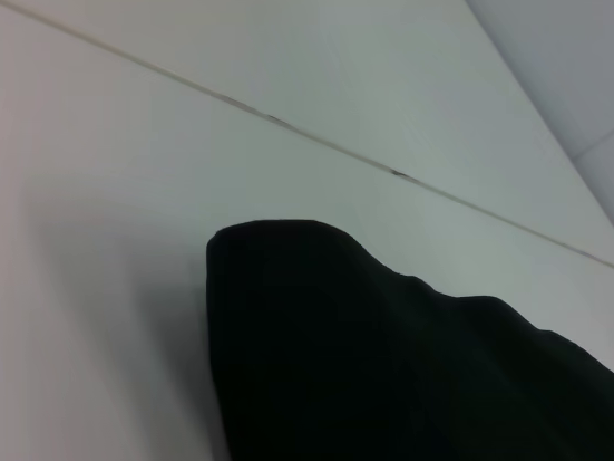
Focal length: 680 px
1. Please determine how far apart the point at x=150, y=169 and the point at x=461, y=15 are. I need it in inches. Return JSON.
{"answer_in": 29.9}
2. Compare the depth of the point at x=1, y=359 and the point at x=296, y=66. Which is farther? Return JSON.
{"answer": "point at x=296, y=66"}
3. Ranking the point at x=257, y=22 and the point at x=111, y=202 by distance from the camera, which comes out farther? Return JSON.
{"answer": "point at x=257, y=22"}
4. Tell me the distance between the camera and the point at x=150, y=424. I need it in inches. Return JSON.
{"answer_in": 7.6}
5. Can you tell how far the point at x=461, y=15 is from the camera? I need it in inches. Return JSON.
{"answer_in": 36.1}
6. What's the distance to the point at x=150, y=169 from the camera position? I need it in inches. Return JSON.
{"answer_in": 10.2}
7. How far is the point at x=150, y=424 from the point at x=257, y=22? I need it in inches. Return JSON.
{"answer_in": 11.3}
